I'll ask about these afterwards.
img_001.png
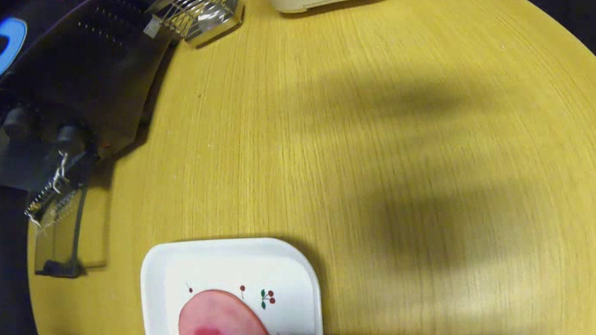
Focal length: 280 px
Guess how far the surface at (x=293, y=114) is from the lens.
about 202 millimeters
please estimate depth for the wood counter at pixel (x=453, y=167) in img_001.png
about 142 millimeters
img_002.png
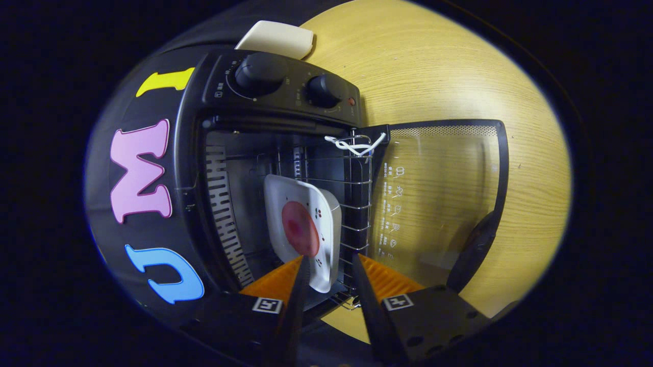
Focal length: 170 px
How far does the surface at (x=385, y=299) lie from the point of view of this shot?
about 64 millimeters
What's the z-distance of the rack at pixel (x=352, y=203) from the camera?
about 180 millimeters
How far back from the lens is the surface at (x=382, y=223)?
about 213 millimeters
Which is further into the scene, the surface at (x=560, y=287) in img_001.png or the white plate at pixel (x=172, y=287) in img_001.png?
the white plate at pixel (x=172, y=287) in img_001.png
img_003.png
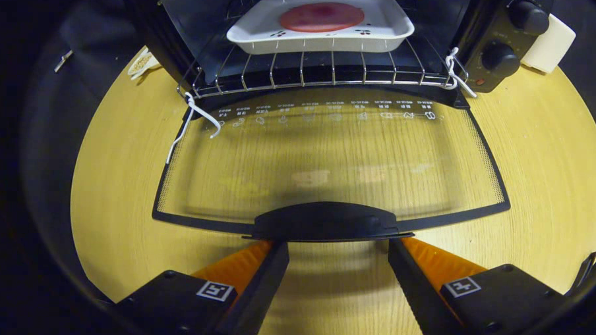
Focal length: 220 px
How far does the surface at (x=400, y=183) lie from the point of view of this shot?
about 164 millimeters
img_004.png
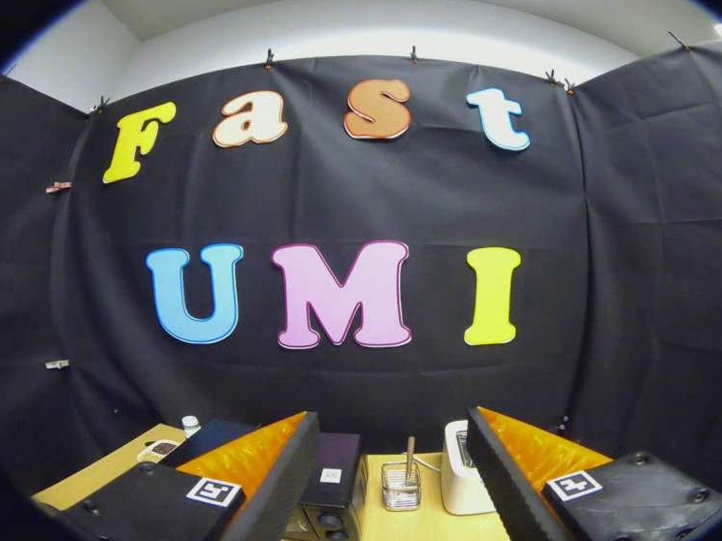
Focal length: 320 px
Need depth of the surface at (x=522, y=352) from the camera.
about 858 millimeters
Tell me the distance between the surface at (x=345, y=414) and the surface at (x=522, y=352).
about 578 millimeters
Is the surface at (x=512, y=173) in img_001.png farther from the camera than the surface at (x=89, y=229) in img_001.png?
no
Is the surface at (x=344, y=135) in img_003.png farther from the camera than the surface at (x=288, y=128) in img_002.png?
yes
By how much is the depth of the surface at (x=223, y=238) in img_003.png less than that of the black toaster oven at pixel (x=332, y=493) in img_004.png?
166 millimeters
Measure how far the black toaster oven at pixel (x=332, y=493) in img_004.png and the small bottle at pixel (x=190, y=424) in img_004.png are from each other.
about 426 millimeters
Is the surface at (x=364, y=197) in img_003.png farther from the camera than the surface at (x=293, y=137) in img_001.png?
no
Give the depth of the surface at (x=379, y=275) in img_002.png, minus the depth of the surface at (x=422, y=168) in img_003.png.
-63 millimeters
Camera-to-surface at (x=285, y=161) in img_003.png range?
about 190 millimeters
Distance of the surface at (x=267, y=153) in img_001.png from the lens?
about 201 millimeters
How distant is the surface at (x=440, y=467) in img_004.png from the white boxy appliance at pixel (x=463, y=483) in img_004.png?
about 240 millimeters
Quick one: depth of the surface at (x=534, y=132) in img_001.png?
about 125 millimeters
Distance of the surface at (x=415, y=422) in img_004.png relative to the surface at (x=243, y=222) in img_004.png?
about 845 millimeters
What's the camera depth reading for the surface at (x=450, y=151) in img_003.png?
about 165 millimeters
